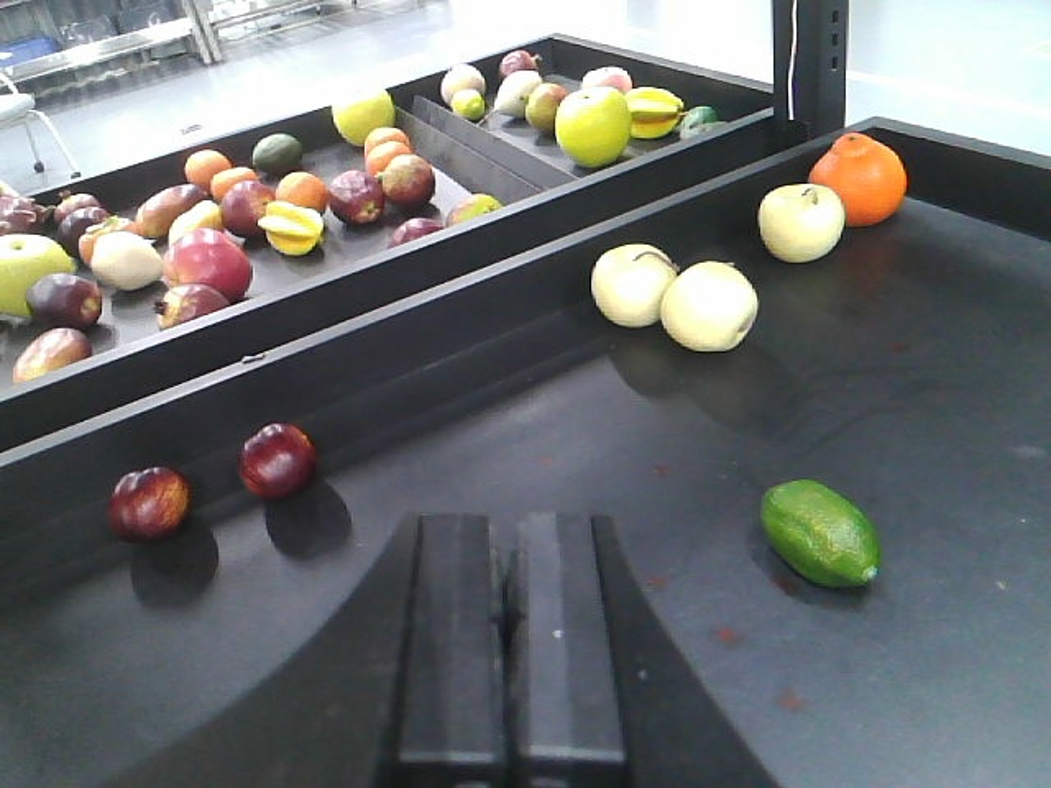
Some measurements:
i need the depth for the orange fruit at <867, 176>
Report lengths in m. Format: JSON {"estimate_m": 0.849}
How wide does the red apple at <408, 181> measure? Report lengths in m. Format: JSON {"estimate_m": 0.075}
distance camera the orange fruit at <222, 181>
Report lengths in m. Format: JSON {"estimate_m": 1.291}
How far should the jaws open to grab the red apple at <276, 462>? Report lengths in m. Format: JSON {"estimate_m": 0.061}
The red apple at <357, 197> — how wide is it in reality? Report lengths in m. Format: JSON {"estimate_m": 0.074}
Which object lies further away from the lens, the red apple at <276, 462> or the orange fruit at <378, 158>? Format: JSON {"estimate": "orange fruit"}
